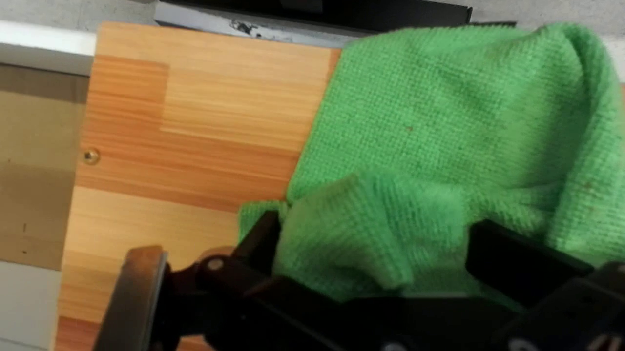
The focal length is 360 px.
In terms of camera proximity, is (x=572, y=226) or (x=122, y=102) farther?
(x=122, y=102)

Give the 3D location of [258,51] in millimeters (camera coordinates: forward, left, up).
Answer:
(160, 24, 56)

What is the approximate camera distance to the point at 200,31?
0.16 m

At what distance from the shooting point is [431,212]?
128 mm

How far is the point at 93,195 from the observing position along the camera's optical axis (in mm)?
167

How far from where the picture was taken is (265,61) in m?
0.16

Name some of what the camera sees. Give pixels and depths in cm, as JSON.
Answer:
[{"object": "towel", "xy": [454, 112], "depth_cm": 14.5}]

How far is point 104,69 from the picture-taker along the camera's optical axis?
6.53 inches

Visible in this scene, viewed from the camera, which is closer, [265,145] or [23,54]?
[265,145]

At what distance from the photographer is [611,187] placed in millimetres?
119

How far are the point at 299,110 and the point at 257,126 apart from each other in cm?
2.0

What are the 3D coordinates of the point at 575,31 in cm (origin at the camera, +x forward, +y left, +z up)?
(13.3, -9.7, 5.4)

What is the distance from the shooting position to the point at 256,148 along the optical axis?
0.526ft

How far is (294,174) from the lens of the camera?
155 mm

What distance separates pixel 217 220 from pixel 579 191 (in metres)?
0.14

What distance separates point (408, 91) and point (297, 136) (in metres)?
0.05

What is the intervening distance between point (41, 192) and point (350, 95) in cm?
25.5

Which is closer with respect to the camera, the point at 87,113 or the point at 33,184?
the point at 87,113
